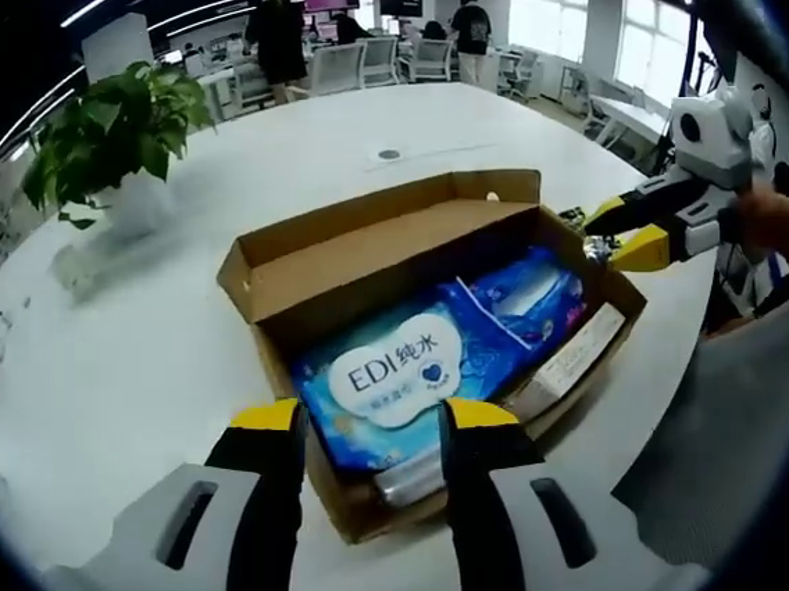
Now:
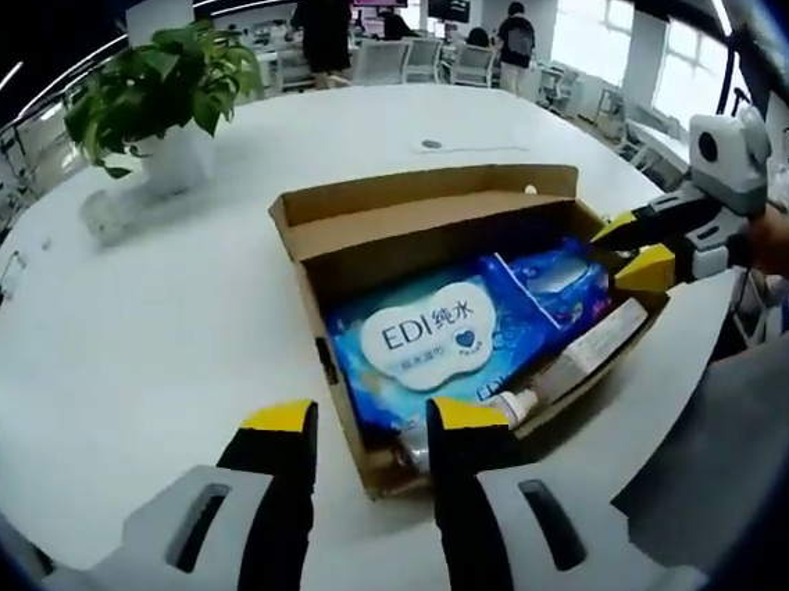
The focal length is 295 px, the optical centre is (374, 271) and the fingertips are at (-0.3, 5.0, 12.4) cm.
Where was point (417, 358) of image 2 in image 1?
[385, 398]
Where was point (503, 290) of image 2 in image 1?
[467, 316]
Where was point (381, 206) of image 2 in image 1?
[341, 232]
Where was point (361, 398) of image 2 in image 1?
[334, 442]
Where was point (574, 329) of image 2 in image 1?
[545, 347]
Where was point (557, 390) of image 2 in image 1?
[532, 411]
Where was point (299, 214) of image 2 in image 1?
[258, 253]
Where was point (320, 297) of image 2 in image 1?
[282, 348]
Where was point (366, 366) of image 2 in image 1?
[336, 409]
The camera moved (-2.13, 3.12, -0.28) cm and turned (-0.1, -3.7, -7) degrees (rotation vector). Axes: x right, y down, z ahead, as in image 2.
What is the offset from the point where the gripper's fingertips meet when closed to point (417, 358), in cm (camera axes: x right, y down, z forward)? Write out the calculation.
Same point in image 1: (385, 398)
Lens distortion: too large to triangulate
Depth ≈ 20.9 cm
Right of the camera ≈ 3.2 cm
Down from the camera ≈ 6.4 cm
From the fingertips = (right, down, depth) - fingertips = (3.2, 6.4, 20.9) - (-0.3, 5.0, 12.4) = (3.5, 1.4, 8.5) cm
If I closed now, would that point be between the fingertips? no
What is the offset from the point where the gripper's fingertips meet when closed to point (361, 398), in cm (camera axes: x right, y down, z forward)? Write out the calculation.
Same point in image 1: (334, 442)
Lens distortion: too large to triangulate
Depth ≈ 18.2 cm
Right of the camera ≈ -0.8 cm
Down from the camera ≈ 8.4 cm
From the fingertips = (right, down, depth) - fingertips = (-0.8, 8.4, 18.2) - (-0.3, 5.0, 12.4) = (-0.5, 3.4, 5.8) cm
If I closed now, would that point be between the fingertips? no
